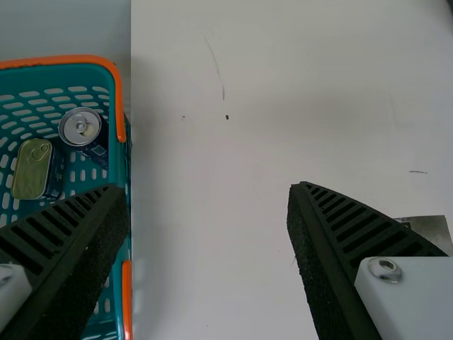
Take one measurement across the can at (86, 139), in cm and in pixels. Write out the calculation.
Physical size ≈ 5.5 cm
Endpoints: (79, 152), (101, 116)
Apparent size = √((101 − 79)² + (152 − 116)²) = 42 px
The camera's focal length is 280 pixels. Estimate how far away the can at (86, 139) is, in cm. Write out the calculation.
Distance = focal length × physical size / apparent size = 280 × 5.5 / 42 = 36.7 cm
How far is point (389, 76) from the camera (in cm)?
38.9
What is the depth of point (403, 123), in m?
0.369
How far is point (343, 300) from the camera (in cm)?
6.6
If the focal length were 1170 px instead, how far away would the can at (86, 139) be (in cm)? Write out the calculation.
Distance = focal length × physical size / apparent size = 1170 × 5.5 / 42 = 153.2 cm
